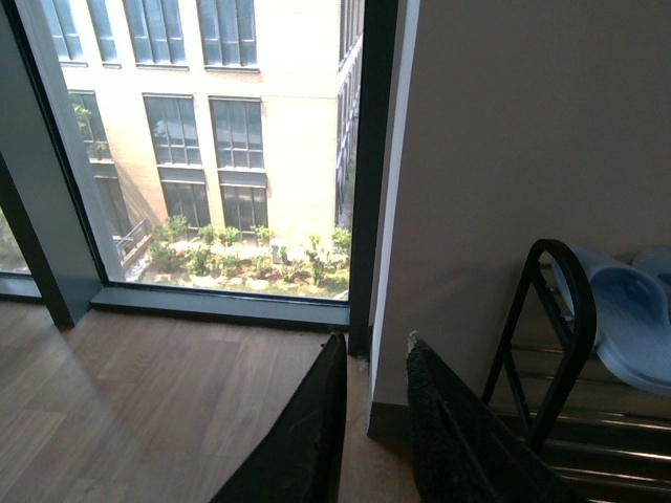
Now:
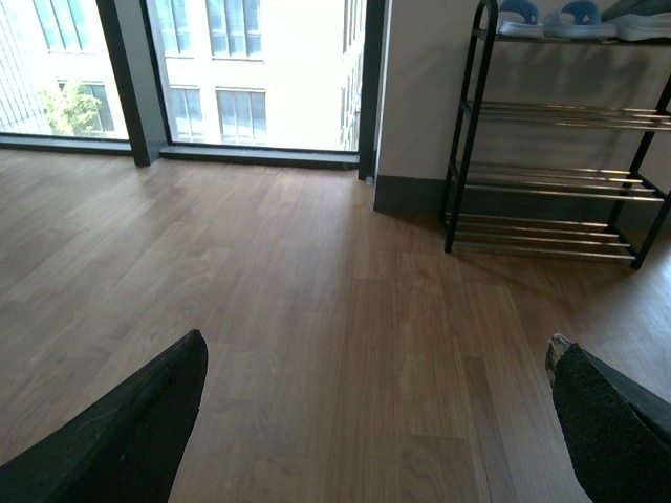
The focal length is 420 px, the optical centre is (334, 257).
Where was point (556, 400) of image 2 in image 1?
on the gripper
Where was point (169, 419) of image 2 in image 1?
on the gripper
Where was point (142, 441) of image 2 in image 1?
on the gripper
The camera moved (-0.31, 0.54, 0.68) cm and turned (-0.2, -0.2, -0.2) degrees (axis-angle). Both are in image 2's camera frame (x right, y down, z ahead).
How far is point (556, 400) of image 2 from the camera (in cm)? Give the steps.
Same point in image 1: it moves with the camera, so can't triangulate
Estimated depth ≈ 9.4 cm
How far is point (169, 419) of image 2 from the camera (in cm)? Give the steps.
Same point in image 1: it moves with the camera, so can't triangulate
Estimated depth ≈ 8.2 cm
